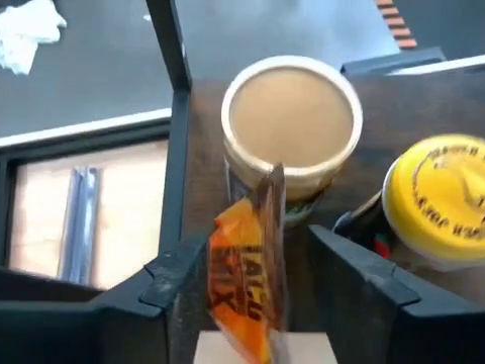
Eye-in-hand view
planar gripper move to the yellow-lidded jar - 3.0 inches right, then 0.3 inches up
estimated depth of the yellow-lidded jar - 4.7 inches
